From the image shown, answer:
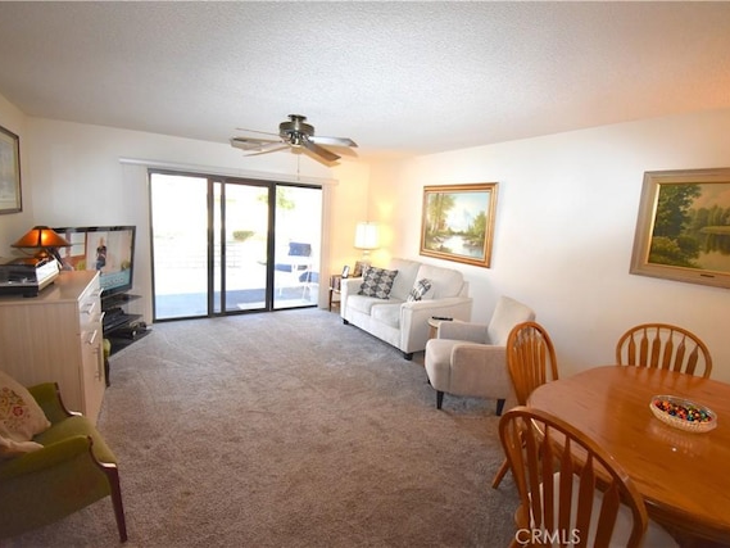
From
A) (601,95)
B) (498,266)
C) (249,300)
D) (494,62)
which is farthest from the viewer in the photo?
(249,300)

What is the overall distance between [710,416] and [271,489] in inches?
82.1

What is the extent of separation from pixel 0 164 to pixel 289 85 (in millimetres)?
2460

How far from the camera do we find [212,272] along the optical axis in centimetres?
504

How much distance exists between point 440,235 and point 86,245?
13.0 ft

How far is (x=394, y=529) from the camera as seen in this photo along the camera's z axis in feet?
6.16

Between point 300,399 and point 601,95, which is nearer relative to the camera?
point 601,95

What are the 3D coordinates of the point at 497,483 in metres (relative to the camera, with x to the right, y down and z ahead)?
(0.76, 1.20, 2.20)

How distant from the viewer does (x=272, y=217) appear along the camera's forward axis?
17.7ft

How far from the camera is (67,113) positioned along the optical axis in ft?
11.7

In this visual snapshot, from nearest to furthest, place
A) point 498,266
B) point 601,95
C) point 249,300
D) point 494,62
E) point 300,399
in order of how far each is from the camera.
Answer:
point 494,62 < point 601,95 < point 300,399 < point 498,266 < point 249,300

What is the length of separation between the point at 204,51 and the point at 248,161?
10.1ft

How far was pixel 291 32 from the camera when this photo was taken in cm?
181

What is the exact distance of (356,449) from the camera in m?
2.48

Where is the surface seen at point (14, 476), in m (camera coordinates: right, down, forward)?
(-1.38, 0.80, 1.44)

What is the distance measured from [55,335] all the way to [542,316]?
3.92 m

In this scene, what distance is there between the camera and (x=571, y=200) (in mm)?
3520

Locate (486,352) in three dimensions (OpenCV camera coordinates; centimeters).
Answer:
(92, 59, 290)

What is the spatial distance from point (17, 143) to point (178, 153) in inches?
60.7

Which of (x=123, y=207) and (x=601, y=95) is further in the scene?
(x=123, y=207)

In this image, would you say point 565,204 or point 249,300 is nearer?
point 565,204

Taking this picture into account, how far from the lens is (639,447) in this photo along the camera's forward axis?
4.67 feet

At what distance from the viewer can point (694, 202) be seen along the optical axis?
2776 millimetres
